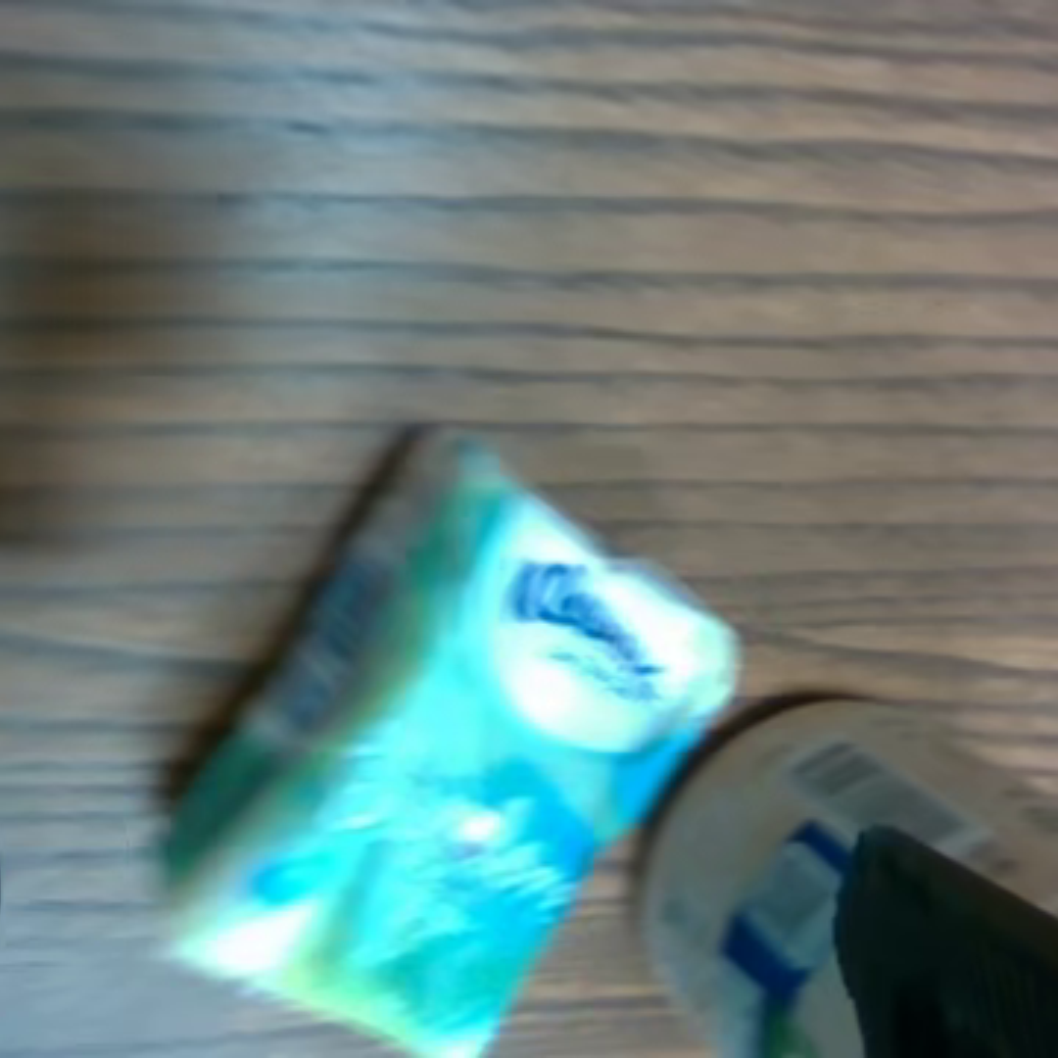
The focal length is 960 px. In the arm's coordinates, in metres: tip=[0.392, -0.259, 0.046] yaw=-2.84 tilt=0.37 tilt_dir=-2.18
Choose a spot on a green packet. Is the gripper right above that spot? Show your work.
Green packet: at (486, 703)
Spot straight below the gripper: (348, 771)
Error right in the image: about 0.017 m
Error up in the image: about 0.007 m
Image right, in the arm's axes = (cos(yaw), sin(yaw)) = (cos(-2.84), sin(-2.84)) = (-0.955, -0.297)
Image up, in the arm's axes = (-sin(yaw), cos(yaw)) = (0.297, -0.955)
Move = error right * image right + error up * image up = 0.017 * (-0.955, -0.297) + 0.007 * (0.297, -0.955) = (-0.014, -0.012) m
Goal = tip + move = (0.392, -0.259) + (-0.014, -0.012) = (0.378, -0.271) m
Distance to move = sqrt((-0.014)^2 + (-0.012)^2) = 0.018 m
Lined up (within 0.02 m)? 0.018 < 0.02, so yes
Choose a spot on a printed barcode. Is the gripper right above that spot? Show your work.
Printed barcode: at (847, 780)
Spot straight below the gripper: (348, 771)
Error right in the image: about 0.084 m
Error up in the image: about -0.018 m
Image right, in the arm's axes = (cos(yaw), sin(yaw)) = (cos(-2.84), sin(-2.84)) = (-0.955, -0.297)
Image up, in the arm's axes = (-sin(yaw), cos(yaw)) = (0.297, -0.955)
Move = error right * image right + error up * image up = 0.084 * (-0.955, -0.297) + (-0.018) * (0.297, -0.955) = (-0.086, -0.008) m
Goal = tip + move = (0.392, -0.259) + (-0.086, -0.008) = (0.306, -0.267) m
Distance to move = sqrt((-0.086)^2 + (-0.008)^2) = 0.086 m
Lined up (within 0.02 m)? 0.086 >= 0.02, so no
